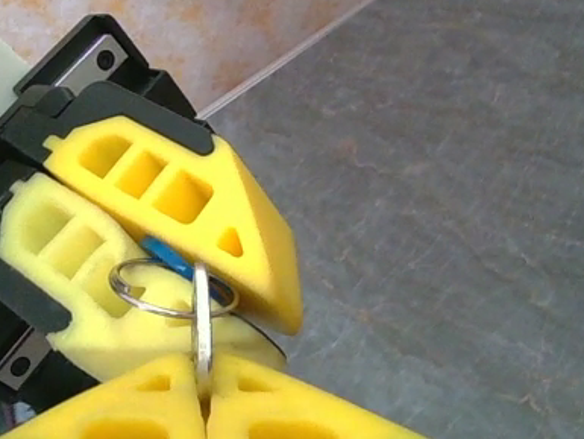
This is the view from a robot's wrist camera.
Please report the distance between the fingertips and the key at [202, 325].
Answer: Roughly 1.2 cm.
